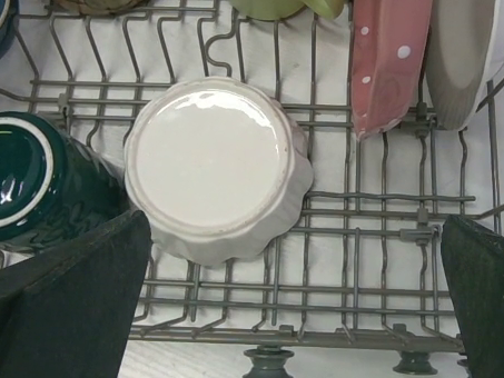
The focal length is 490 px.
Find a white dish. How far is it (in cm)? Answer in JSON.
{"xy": [487, 0], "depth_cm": 25.2}
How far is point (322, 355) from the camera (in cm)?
35.1
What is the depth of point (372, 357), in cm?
35.1
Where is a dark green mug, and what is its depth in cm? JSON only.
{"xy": [2, 178], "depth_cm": 28.3}
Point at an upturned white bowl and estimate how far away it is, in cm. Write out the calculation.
Location: (218, 167)
Endpoints: (196, 80), (239, 259)
Size in the image = sqrt((239 - 196)^2 + (259 - 80)^2) = 184 px
Real size: about 13.1 cm
Depth = focal length * real size / size in the image = 490 * 13.1 / 184 = 34.9 cm
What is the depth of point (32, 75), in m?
0.403
